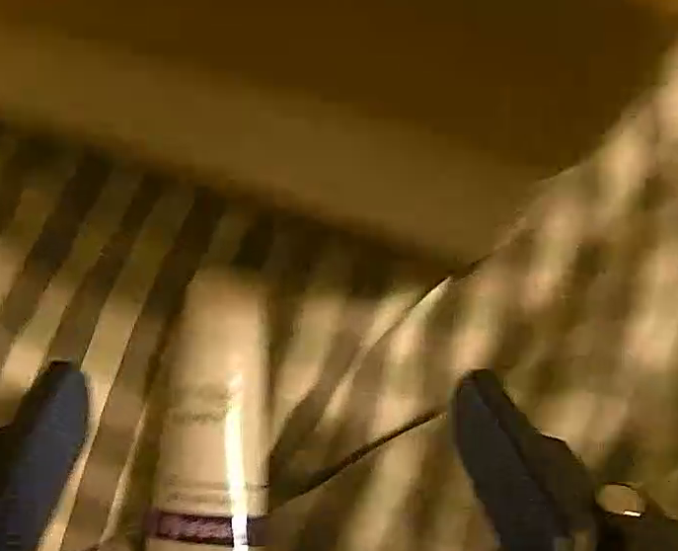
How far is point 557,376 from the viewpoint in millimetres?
147

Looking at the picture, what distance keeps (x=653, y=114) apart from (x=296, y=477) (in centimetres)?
14.7

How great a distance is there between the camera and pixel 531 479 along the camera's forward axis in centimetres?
8.7

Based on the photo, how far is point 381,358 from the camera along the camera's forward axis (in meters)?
0.14

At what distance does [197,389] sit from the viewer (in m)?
0.13

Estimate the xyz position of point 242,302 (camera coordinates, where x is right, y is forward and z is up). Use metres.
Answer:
(-0.023, 0.143, -0.007)

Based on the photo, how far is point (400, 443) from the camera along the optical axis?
14.0 centimetres

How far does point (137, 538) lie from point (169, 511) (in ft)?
0.07

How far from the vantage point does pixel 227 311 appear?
140 millimetres

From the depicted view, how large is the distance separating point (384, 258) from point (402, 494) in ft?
0.19

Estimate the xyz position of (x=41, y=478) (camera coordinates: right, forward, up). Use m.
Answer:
(-0.045, 0.084, -0.033)

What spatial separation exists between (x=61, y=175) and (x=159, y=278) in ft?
0.13

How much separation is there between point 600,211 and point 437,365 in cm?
6.6

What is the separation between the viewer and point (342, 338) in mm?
146

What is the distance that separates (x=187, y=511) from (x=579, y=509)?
8.0cm

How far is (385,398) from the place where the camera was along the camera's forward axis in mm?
143

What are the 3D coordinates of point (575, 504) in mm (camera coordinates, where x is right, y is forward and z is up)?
(36, 81, -34)

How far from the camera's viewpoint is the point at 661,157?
0.524ft
